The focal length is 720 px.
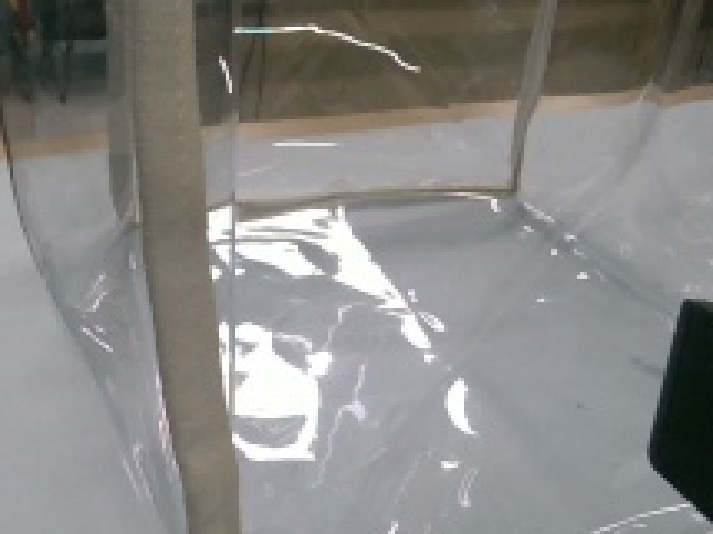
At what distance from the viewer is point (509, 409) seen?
24.1 cm

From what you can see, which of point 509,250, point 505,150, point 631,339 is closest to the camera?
point 631,339

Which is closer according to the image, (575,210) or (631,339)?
(631,339)

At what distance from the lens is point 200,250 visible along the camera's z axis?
11.4 centimetres

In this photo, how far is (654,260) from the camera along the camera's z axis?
0.351 meters

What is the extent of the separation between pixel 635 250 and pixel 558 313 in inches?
3.20

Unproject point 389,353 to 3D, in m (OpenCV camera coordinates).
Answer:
(0.011, 0.031, 0.261)

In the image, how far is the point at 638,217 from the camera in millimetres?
395

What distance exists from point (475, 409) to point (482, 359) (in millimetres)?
29

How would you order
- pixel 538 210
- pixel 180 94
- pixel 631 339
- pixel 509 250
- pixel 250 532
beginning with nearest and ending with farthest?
pixel 180 94 < pixel 250 532 < pixel 631 339 < pixel 509 250 < pixel 538 210

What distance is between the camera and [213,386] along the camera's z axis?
0.118 meters

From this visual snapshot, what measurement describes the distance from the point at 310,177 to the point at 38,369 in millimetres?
180

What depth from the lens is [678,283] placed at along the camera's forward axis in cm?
33.3

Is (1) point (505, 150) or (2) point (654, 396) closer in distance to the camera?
(2) point (654, 396)

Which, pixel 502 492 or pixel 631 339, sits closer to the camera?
pixel 502 492

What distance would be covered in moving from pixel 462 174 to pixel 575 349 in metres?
0.175

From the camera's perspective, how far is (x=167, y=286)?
0.367 feet

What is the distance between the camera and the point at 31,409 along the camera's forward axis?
0.218 metres

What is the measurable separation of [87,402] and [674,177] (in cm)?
36.4

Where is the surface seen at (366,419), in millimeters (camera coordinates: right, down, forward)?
(2, 48, 229)

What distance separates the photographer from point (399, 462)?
0.214 m

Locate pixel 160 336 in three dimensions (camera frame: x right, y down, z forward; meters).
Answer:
(-0.032, 0.011, 0.114)

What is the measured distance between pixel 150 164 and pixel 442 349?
177mm
